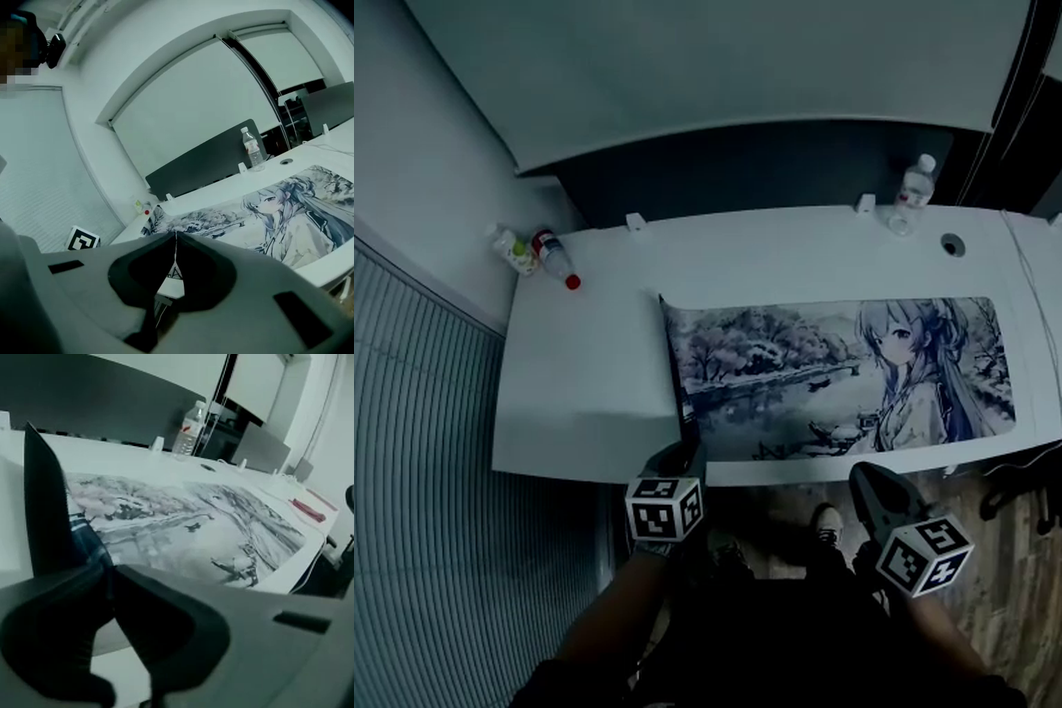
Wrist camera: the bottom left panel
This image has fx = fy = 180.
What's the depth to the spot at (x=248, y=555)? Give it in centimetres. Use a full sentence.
From where the picture was taken, the spot at (x=248, y=555) is about 35.0 cm away.
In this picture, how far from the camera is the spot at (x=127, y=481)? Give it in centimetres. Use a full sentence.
The spot at (x=127, y=481) is at a depth of 36.2 cm.
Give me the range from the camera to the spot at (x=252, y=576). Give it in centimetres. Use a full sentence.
The spot at (x=252, y=576) lies at roughly 30.7 cm from the camera.
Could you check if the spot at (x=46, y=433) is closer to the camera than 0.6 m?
yes
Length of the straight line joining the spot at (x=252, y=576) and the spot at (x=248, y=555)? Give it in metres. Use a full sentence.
The spot at (x=252, y=576) and the spot at (x=248, y=555) are 0.052 m apart.
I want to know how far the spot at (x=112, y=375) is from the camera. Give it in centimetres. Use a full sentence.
The spot at (x=112, y=375) appears at a camera distance of 36.1 cm.
